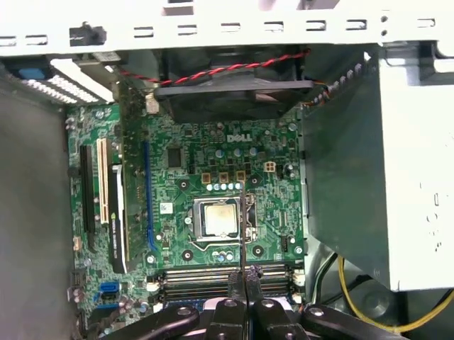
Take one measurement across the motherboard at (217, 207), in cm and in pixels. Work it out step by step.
Actual size ~ 24.4 cm
Edge pixels: (71, 209), (301, 207)
Apparent size = sqrt((301 - 71)**2 + (209 - 207)**2) = 230 px
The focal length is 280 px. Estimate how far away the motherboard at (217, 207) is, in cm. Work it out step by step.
Distance from the camera = focal length * actual size / apparent size = 280 * 24.4 / 230 = 29.7 cm
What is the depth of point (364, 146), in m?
0.18
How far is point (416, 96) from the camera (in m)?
0.16
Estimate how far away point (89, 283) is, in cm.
29.4
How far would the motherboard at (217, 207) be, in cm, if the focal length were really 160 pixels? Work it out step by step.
Distance from the camera = focal length * actual size / apparent size = 160 * 24.4 / 230 = 17.0 cm
